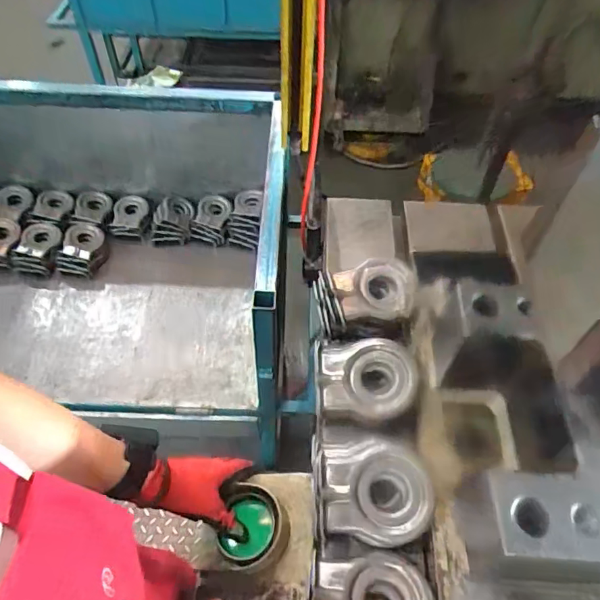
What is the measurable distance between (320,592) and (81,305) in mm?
908

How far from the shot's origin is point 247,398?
108.2 cm

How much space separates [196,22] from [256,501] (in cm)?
160.0

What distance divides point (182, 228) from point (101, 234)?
19.7cm

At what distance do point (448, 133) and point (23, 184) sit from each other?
71.13 inches

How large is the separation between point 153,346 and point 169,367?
7.1 centimetres

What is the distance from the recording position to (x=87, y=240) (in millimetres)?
1199

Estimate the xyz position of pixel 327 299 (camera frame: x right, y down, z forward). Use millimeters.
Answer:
(37, 0, 663)

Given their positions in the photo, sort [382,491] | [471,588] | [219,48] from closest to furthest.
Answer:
[471,588], [382,491], [219,48]

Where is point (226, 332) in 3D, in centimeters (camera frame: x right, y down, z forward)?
(-17.1, 7.5, 115.6)

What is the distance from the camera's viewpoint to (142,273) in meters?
1.216

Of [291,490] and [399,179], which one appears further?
[399,179]

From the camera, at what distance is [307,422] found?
1077 mm

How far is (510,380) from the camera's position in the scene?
499 mm

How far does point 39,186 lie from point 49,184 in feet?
0.085

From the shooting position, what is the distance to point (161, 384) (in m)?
1.085

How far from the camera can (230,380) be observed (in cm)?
109.7

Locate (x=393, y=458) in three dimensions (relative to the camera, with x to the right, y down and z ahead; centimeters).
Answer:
(9.9, 16.8, 52.6)

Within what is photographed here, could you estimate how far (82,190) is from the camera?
1240 mm

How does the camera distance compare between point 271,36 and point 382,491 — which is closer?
point 382,491

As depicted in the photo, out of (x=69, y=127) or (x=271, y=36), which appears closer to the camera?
(x=69, y=127)

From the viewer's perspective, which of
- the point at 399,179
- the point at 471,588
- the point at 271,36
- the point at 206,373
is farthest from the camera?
the point at 399,179

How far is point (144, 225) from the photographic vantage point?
1260mm
